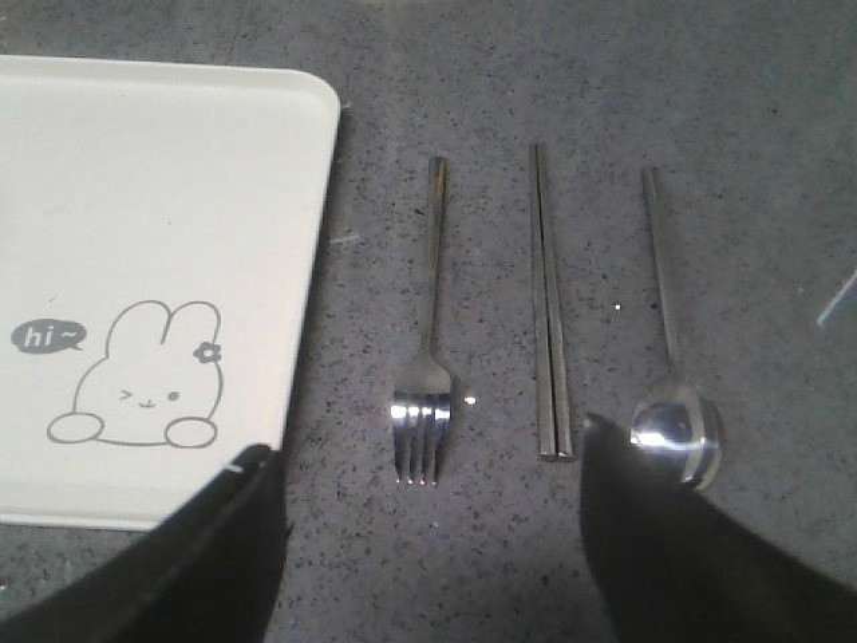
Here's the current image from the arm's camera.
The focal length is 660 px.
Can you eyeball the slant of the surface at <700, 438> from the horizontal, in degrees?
0 deg

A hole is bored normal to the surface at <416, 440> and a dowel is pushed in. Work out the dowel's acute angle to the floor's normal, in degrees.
3 deg

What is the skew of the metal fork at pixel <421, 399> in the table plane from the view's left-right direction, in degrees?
85 deg

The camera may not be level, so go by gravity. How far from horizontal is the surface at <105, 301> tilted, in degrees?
1 deg

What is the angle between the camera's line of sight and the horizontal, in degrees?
56 deg

